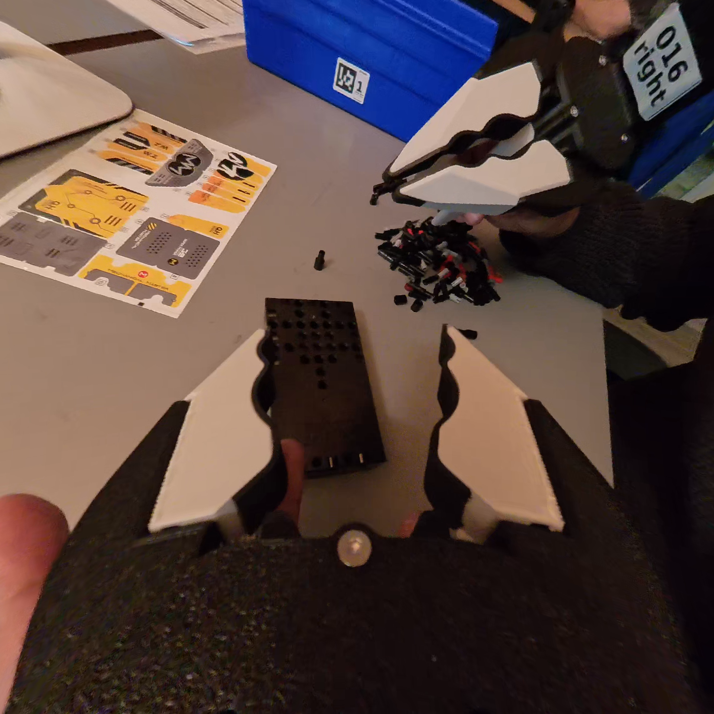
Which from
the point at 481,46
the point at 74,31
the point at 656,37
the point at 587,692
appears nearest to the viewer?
the point at 587,692

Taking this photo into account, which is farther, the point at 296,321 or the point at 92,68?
the point at 92,68

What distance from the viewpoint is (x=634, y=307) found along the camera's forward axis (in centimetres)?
33.6

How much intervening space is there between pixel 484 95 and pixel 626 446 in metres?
0.269

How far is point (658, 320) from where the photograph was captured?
0.339 meters

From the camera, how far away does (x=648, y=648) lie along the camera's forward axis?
4.4 centimetres

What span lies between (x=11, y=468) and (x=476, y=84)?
10.82 inches

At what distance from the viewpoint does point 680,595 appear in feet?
0.574

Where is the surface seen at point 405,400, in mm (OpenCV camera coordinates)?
(33, 30, 204)

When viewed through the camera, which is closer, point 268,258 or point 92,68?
point 268,258

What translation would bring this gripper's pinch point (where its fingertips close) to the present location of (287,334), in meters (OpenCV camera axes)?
(-0.041, 0.001, 0.024)

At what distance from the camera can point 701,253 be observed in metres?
0.285

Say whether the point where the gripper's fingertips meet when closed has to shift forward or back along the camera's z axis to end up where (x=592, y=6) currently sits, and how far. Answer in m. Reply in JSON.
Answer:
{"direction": "forward", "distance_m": 0.902}

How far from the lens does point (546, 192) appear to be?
0.158 m

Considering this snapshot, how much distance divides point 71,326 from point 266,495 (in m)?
0.173

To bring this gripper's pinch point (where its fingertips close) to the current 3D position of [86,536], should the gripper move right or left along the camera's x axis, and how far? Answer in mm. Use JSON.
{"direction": "left", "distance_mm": 51}

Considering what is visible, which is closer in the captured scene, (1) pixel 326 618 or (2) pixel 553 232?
(1) pixel 326 618

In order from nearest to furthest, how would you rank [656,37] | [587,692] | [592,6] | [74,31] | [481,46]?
1. [587,692]
2. [656,37]
3. [74,31]
4. [481,46]
5. [592,6]

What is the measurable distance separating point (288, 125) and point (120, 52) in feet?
0.575

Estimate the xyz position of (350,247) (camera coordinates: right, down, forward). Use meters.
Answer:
(-0.005, -0.097, 0.264)

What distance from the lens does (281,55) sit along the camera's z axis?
0.356m

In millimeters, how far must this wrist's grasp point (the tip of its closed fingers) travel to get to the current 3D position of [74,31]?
442

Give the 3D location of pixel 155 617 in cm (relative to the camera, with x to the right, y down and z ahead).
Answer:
(-2.9, 3.8, 4.4)

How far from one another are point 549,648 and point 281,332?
16.2 cm

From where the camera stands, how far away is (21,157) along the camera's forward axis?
209 mm

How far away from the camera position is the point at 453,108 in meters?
0.141

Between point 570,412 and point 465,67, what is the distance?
1.172ft
